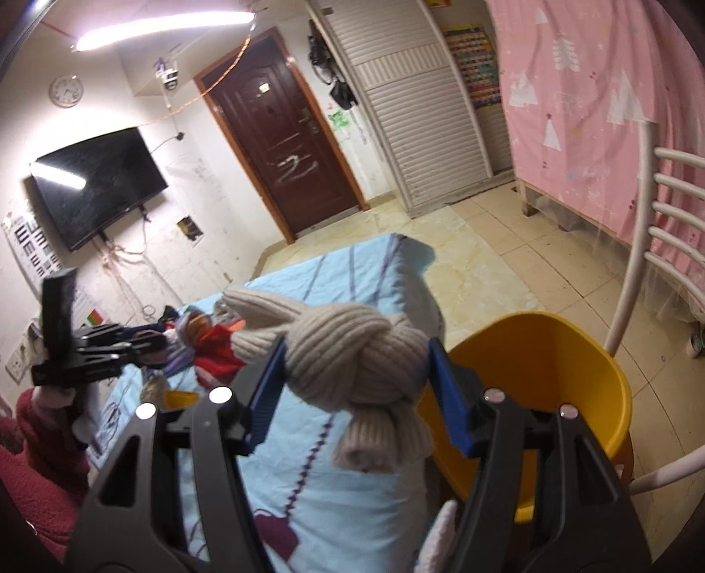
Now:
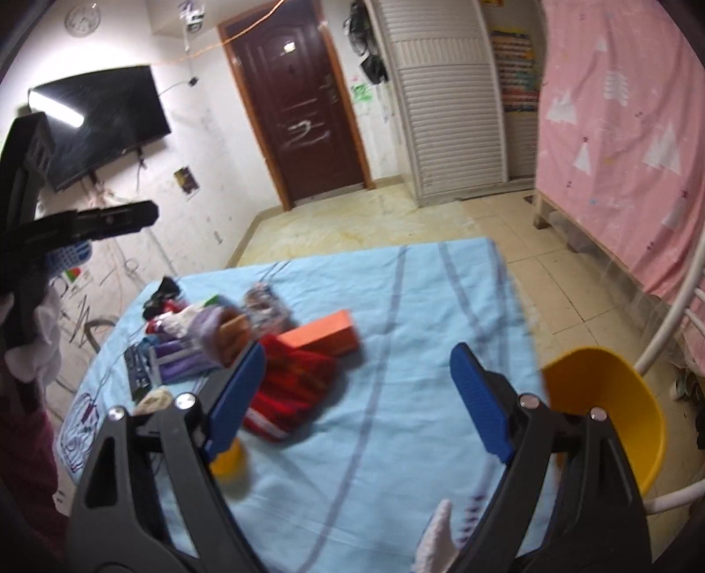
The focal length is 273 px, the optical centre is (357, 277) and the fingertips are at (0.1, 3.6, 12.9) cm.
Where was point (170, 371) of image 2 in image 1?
[168, 367]
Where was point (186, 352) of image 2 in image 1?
[177, 351]
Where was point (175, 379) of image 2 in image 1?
[172, 372]
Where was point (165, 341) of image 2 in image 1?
[167, 350]
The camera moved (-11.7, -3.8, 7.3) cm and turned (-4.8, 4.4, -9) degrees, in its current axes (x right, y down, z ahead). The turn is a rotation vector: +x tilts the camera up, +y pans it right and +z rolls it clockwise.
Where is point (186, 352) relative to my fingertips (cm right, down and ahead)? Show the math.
In image 1: (177, 351)
Lens distortion: significant, but it mostly cancels in the depth
Without the rotation = (177, 351) rotated by (4.8, -4.4, 9) degrees = (140, 299)
Shift in y = 299 - 352 = -53 px
Pixels from centre = 299 - 277 = 22 px
Depth = (focal length * move down - pixels from centre * move ahead) / shift = (273 * (-3.8) - 22 * 7.3) / (-53) = (-1037.4 - 160.6) / (-53) = -1198 / (-53) = 22.6 cm
Right of the camera ~ -17.2 cm
Down from the camera ~ 7.5 cm
From the fingertips = (right, down, depth) - fingertips = (-17.2, 7.5, 22.6) - (0.1, 3.6, 12.9) = (-17.3, 3.9, 9.7) cm
Is that point where the fingertips would close? no
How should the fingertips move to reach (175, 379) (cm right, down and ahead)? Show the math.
In image 1: (172, 372)
Lens distortion: significant, but it mostly cancels in the depth
Without the rotation = (172, 372) rotated by (4.8, -4.4, 9) degrees = (133, 319)
Shift in y = 319 - 379 = -60 px
Pixels from centre = 319 - 277 = 42 px
Depth = (focal length * move down - pixels from centre * move ahead) / shift = (273 * (-3.8) - 42 * 7.3) / (-60) = (-1037.4 - 306.6) / (-60) = -1344 / (-60) = 22.4 cm
Right of the camera ~ -19.1 cm
Down from the camera ~ 10.7 cm
From the fingertips = (right, down, depth) - fingertips = (-19.1, 10.7, 22.4) - (0.1, 3.6, 12.9) = (-19.2, 7.1, 9.5) cm
Is that point where the fingertips would close? no
